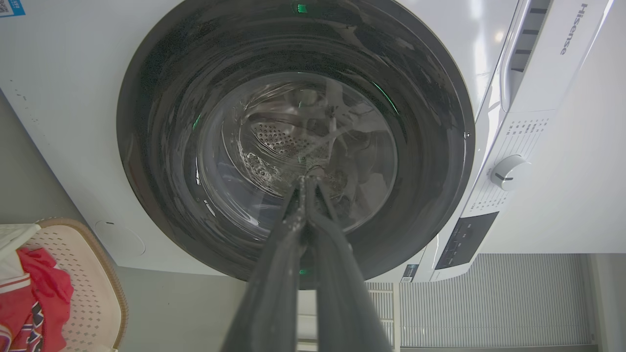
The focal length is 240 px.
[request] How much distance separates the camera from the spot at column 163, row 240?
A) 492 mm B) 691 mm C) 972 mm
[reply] A
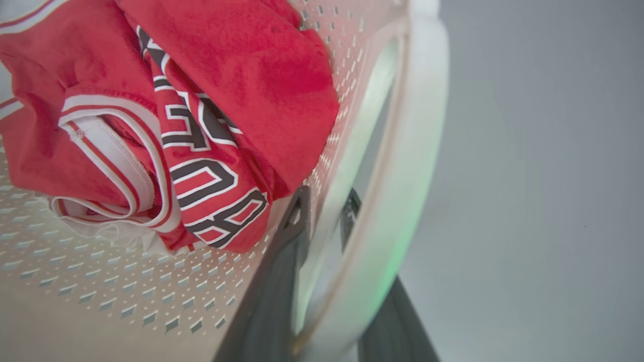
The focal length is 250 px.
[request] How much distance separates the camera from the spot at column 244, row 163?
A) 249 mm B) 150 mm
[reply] B
